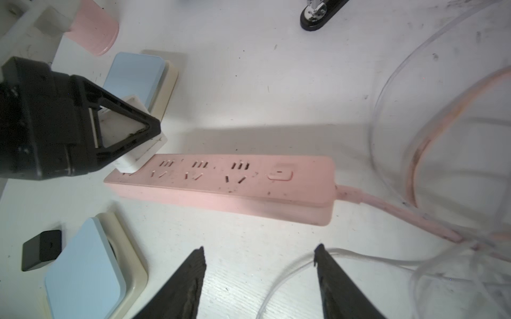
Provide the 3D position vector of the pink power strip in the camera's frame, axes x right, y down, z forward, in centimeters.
(-1.7, 1.8, 14.4)
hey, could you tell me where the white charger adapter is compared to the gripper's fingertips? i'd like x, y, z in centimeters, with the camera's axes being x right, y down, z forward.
(-12.3, -5.2, 8.8)
